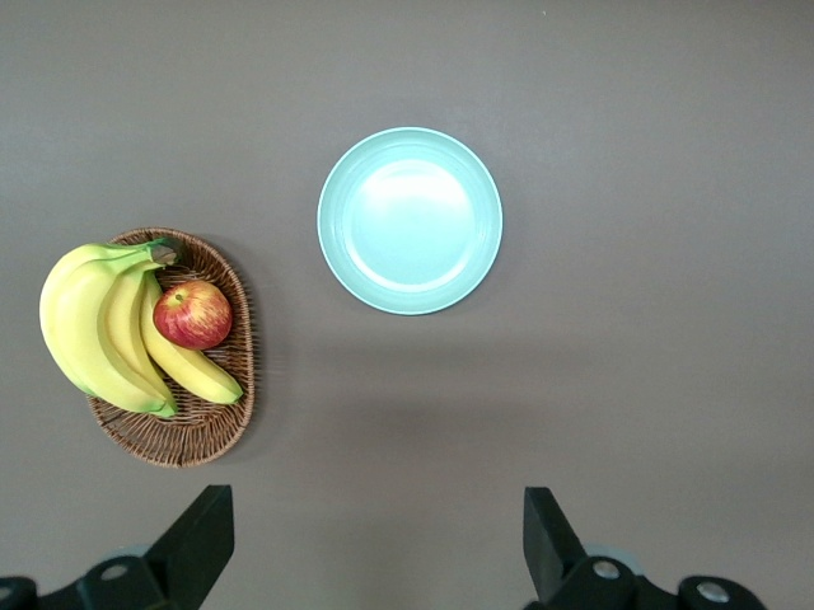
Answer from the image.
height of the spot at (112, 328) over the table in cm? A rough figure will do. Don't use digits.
nine centimetres
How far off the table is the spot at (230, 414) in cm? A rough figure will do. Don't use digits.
two centimetres
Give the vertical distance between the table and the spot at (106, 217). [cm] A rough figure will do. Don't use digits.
zero centimetres
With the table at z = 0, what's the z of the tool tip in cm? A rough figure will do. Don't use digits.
forty centimetres
